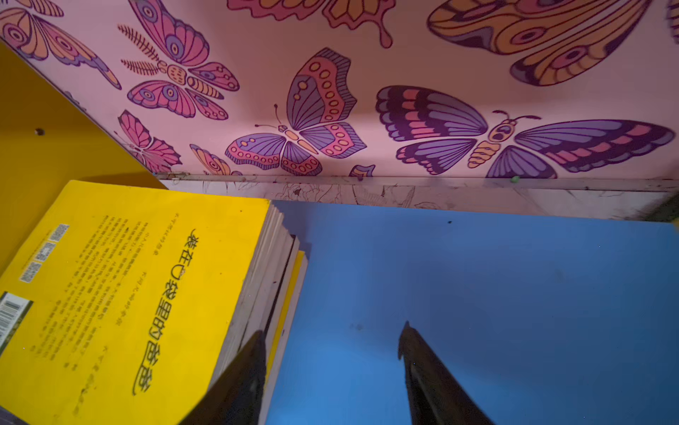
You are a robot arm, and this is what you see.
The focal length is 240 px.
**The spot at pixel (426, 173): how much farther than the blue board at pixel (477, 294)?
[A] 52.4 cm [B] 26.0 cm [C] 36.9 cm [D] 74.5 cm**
B

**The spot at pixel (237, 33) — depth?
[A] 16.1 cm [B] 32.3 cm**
B

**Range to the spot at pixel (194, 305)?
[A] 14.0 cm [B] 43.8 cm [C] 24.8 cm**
A

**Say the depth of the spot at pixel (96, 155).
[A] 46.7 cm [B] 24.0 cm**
B

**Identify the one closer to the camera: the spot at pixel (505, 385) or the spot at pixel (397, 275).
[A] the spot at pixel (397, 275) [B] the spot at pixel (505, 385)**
B

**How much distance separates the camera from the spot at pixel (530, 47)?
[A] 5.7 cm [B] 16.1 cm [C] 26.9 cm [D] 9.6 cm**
C

